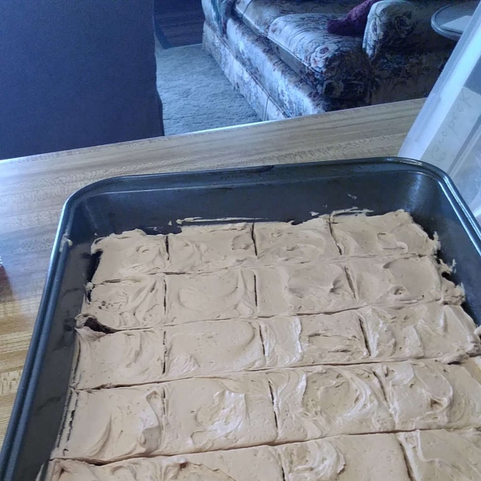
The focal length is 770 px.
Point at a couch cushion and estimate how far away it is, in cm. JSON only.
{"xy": [322, 55], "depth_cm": 300.1}
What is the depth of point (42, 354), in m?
1.742
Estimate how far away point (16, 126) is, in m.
2.725
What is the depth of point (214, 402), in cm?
179.3
